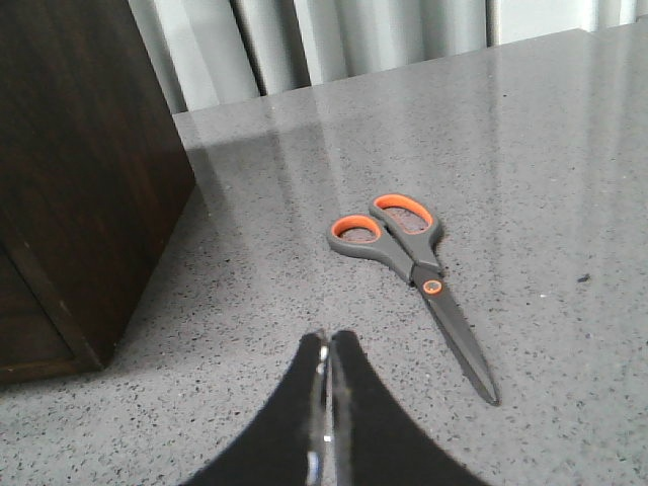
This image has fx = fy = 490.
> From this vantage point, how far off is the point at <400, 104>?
23.4 inches.
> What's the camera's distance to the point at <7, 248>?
9.7 inches.
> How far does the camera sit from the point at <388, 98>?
24.5 inches.
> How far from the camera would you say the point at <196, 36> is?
26.9 inches.
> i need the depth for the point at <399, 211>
15.4 inches.
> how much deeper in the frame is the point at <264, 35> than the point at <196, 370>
16.1 inches.
